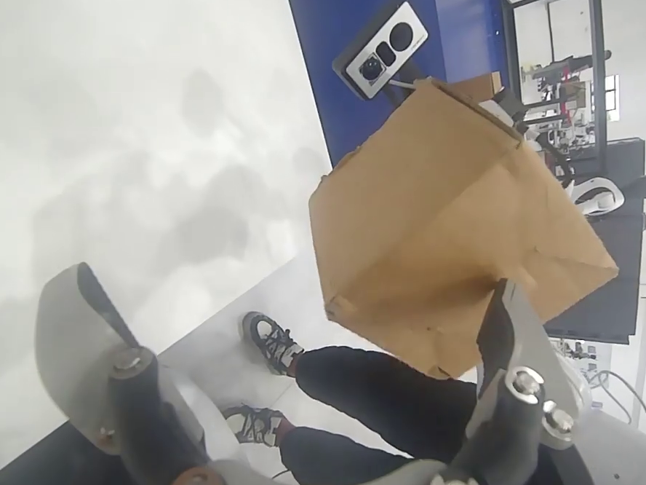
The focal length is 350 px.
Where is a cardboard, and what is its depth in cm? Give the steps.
Location: (445, 206)
Opposite edges: (360, 335), (538, 157)
Size in the image = √((538 - 360)² + (335 - 157)²) = 252 px
Real size ≈ 8.2 cm
Depth = focal length · real size / size in the image = 350 · 8.2 / 252 = 11.4 cm
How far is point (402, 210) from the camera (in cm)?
11.6
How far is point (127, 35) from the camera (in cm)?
29.5
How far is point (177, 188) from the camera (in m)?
0.33
